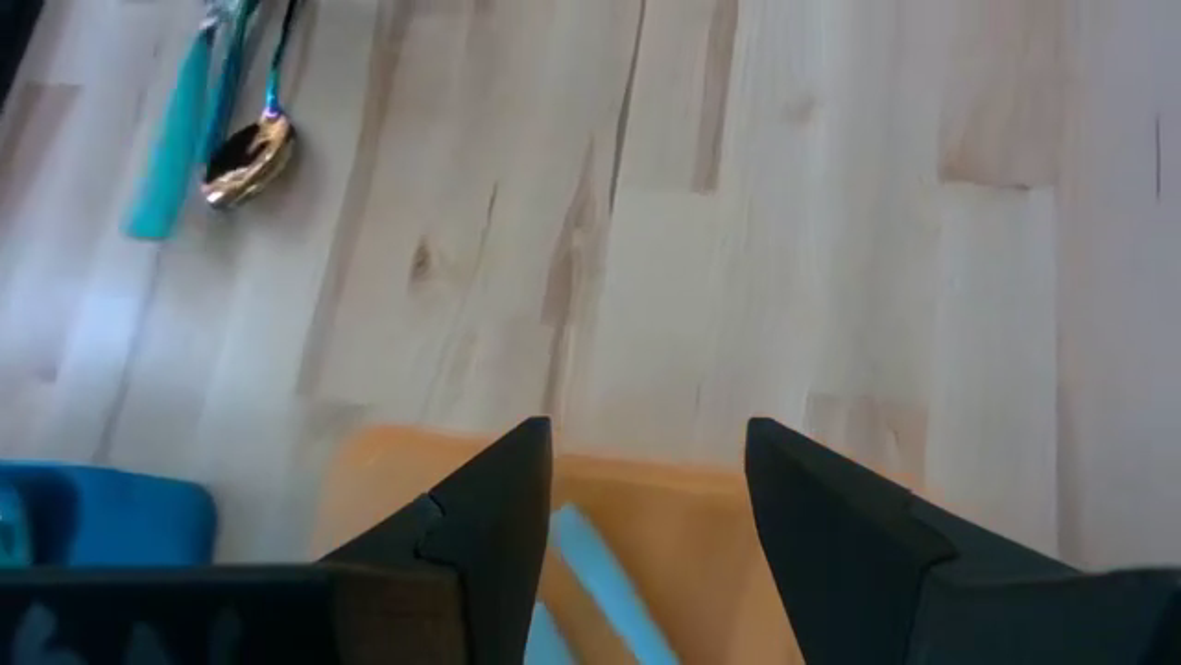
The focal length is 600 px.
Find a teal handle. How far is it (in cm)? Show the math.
Location: (167, 183)
Endpoints: (146, 239), (211, 51)
Size in the image = √((211 - 146)² + (239 - 51)²) = 199 px
Real size ≈ 10.8 cm
Depth = focal length × real size / size in the image = 600 × 10.8 / 199 = 32.6 cm
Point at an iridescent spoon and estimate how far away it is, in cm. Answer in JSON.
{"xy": [248, 163], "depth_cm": 28.1}
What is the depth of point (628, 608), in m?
0.22
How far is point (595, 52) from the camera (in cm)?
28.0
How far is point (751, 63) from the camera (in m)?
0.27
